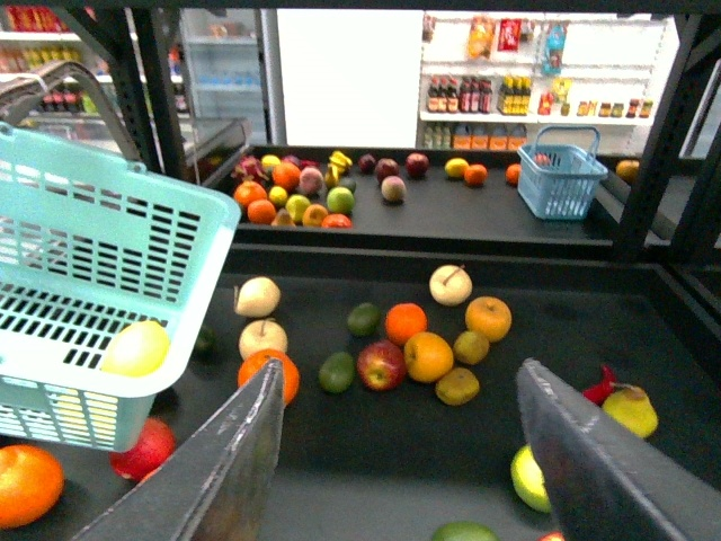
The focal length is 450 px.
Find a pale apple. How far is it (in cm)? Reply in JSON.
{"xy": [451, 285], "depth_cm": 94.0}
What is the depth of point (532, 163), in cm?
138.8
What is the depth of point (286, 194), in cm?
152.9
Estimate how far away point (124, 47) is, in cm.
86.3
